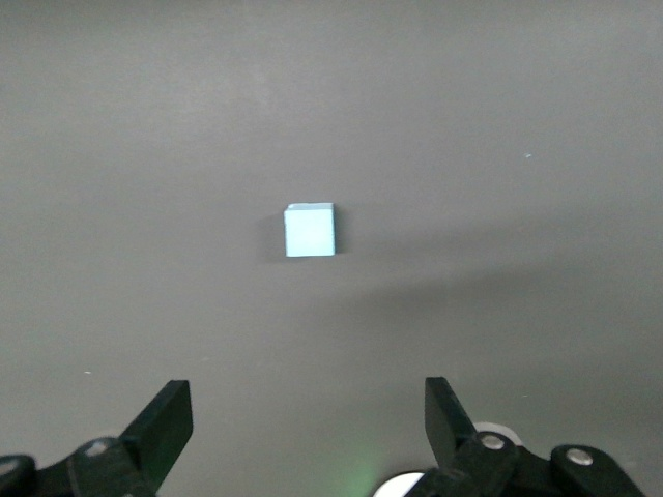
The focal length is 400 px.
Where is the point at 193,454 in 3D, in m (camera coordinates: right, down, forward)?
(-0.232, 0.330, 0.653)

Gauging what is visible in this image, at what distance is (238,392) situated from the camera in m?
0.626

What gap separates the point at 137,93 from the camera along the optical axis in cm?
51.8

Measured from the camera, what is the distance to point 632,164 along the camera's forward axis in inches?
21.38

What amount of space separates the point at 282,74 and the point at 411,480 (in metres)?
0.655

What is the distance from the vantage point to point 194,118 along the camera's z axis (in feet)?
1.725

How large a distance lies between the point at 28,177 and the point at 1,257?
0.127 metres

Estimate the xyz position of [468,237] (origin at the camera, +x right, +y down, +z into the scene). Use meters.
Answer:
(0.189, -0.022, 0.567)

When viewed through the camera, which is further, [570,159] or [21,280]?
[21,280]

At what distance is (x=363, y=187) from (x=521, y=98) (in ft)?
0.775

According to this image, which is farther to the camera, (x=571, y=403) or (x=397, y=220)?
(x=571, y=403)

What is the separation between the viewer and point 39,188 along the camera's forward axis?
0.547 m

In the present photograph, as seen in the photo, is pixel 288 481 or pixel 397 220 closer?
pixel 397 220

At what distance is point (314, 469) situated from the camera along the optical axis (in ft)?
2.169

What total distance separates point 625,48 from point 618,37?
1.6 cm

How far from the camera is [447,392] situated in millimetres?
136

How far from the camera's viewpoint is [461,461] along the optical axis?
0.099 meters

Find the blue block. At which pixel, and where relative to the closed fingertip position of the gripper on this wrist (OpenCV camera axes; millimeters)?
[309,231], offset (-21, -89, 332)
